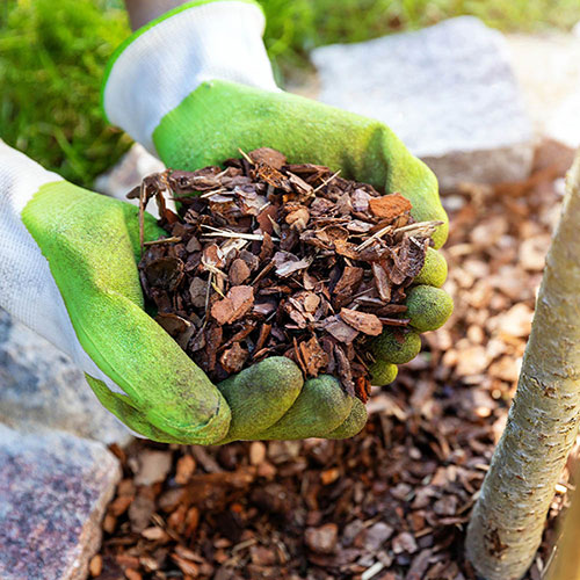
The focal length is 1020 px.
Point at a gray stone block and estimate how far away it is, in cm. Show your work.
Position in the image: (439, 98)
Endpoints: (316, 49), (531, 142)
Size in the image = sqrt((531 - 316)**2 + (142 - 49)**2) = 234 px
Real size ~ 18.0 cm
Distance from the camera = focal length * real size / size in the image = 1020 * 18.0 / 234 = 78.5 cm
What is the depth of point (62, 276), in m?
0.472
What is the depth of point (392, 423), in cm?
59.1
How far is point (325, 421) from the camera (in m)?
0.437
